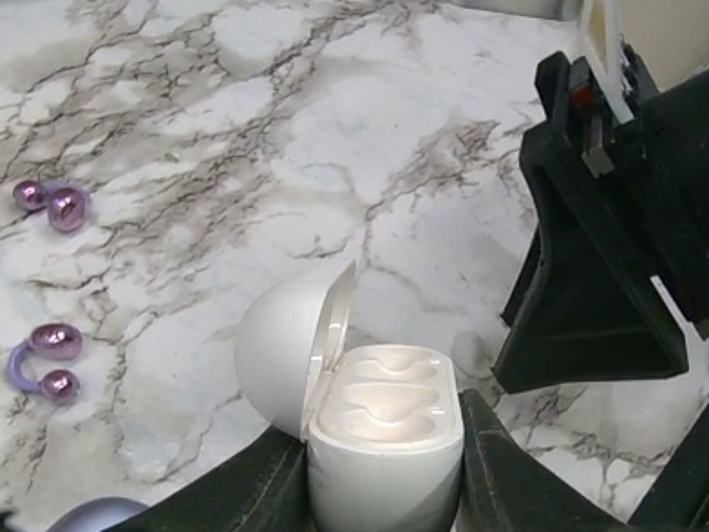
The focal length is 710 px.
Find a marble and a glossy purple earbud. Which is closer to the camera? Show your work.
Marble: pixel (266, 93), depth ≈ 39.0 cm
Glossy purple earbud: pixel (66, 201), depth ≈ 29.5 cm
Comparison: 29.5 < 39.0
Answer: glossy purple earbud
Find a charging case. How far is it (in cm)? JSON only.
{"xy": [375, 409], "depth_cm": 11.5}
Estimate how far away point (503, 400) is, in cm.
33.9
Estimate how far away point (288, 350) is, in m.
0.10
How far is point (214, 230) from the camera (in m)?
0.33
